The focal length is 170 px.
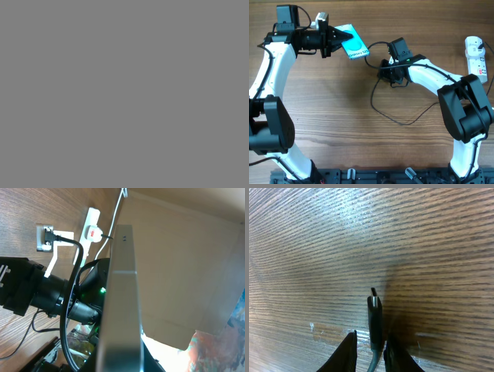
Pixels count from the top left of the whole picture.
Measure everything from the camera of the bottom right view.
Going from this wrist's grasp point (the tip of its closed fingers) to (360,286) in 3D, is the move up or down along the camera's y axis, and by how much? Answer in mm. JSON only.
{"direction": "up", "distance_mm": 30}

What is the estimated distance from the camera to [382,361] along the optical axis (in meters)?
0.107

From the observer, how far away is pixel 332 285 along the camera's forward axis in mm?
111

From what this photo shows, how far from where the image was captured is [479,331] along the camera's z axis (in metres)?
0.072

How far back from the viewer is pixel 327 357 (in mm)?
138

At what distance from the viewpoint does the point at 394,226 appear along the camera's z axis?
0.079 metres

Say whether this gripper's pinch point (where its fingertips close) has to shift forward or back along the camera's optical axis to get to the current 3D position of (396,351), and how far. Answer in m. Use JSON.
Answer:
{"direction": "back", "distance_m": 0.025}

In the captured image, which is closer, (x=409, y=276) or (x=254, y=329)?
(x=409, y=276)

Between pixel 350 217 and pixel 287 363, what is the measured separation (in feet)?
0.580

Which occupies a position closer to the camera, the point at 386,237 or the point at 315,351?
the point at 386,237

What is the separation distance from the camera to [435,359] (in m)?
0.087

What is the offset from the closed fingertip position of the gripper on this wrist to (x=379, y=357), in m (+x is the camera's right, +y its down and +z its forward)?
(0.006, 0.015, 0.011)

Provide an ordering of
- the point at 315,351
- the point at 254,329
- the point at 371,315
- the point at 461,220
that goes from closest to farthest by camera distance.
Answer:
the point at 461,220, the point at 371,315, the point at 315,351, the point at 254,329

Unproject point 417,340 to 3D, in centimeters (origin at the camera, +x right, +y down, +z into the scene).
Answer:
(2.5, 3.3, 9.0)

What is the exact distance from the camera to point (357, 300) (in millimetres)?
103

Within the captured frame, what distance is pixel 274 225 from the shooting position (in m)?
0.126

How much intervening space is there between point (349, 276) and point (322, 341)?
0.225ft

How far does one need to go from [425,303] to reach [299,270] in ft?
0.310

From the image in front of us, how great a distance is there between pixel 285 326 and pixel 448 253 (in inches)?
6.25

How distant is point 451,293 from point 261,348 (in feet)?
0.776

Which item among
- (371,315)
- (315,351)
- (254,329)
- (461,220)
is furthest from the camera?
(254,329)

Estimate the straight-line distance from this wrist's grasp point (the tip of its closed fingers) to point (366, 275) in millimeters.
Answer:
37

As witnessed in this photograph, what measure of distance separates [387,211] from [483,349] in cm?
7.7

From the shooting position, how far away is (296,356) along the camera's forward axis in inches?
6.58

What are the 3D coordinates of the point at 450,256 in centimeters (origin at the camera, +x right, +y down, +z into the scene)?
(3.4, -1.0, 7.0)

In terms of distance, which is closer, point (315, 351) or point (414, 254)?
point (414, 254)

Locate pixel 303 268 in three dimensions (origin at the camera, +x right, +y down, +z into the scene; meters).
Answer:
(-0.050, -0.009, 0.122)
